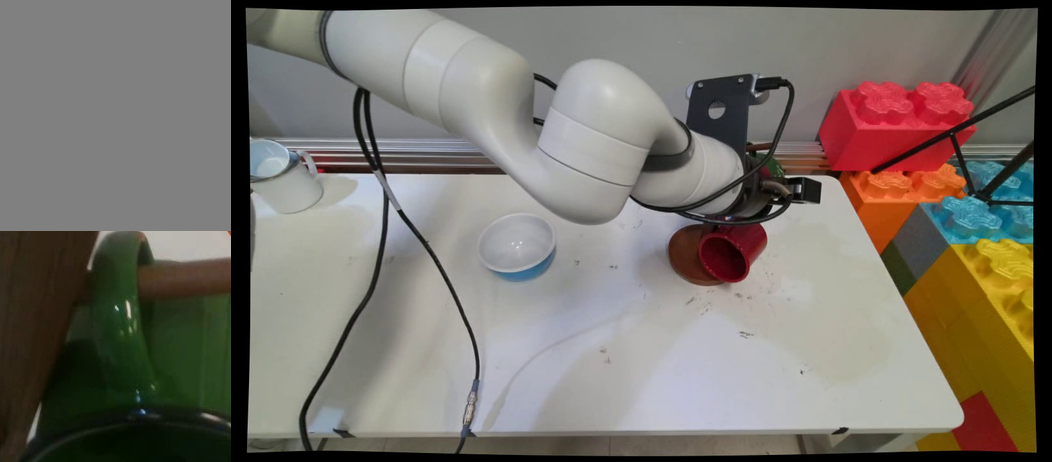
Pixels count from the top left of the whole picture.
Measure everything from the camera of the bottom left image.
Relative to the camera, the surface at <25, 336> sits at a depth of 0.169 m.
The wooden mug tree near <31, 336> is at a depth of 0.168 m.
The camera sees the surface at <155, 351> at a depth of 0.172 m.
